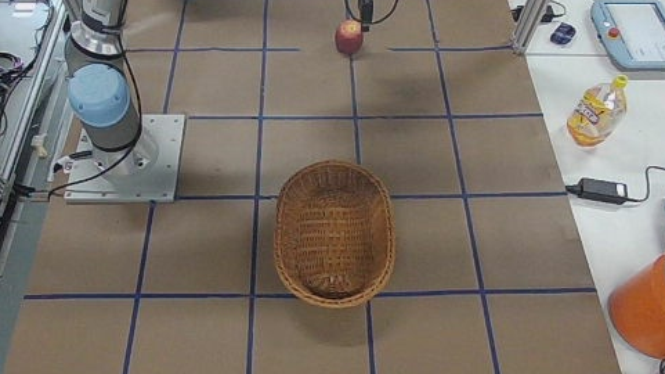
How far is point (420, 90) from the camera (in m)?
1.342
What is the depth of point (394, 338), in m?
1.013
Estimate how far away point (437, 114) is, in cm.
130.3
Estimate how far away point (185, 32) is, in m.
1.449
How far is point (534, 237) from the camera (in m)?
1.120
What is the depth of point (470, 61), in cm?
139.2
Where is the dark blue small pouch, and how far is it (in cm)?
(562, 36), 151.7 cm
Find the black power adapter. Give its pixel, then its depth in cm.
(609, 191), 125.4 cm
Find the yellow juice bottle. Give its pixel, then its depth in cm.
(602, 107), 124.8 cm
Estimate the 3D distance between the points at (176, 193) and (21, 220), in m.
1.239
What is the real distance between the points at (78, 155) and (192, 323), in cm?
51.6
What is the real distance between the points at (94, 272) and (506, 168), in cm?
96.6
